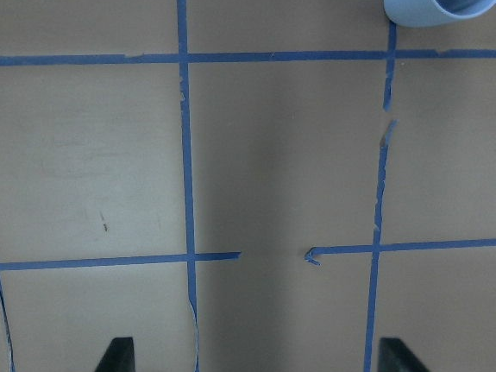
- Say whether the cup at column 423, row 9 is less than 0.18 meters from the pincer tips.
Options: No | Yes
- No
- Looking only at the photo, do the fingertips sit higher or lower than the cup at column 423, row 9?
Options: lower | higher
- lower
